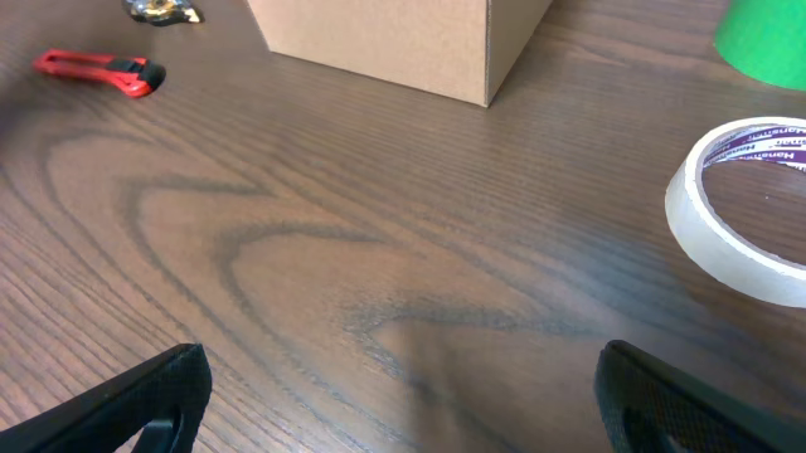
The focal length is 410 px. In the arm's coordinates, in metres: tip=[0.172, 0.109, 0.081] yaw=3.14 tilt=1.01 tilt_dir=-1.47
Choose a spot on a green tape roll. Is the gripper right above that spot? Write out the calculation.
Green tape roll: at (762, 27)
Going straight down, the gripper lands at: (436, 426)
Offset right in the picture ≈ 0.193 m
Offset up in the picture ≈ 0.194 m
Picture right, in the arm's axes = (cos(yaw), sin(yaw)) = (cos(3.14), sin(3.14)) = (-1.000, 0.002)
Picture up, in the arm's axes = (-sin(yaw), cos(yaw)) = (-0.002, -1.000)
Move = offset right · picture right + offset up · picture up = 0.193 · (-1.000, 0.002) + 0.194 · (-0.002, -1.000) = (-0.193, -0.194) m
Goal = tip + move = (0.172, 0.109) + (-0.193, -0.194) = (-0.021, -0.085) m
Distance to move = √((-0.193)² + (-0.194)²) = 0.274 m
Lined up (within 0.02 m)? 0.274 ≥ 0.02, so no
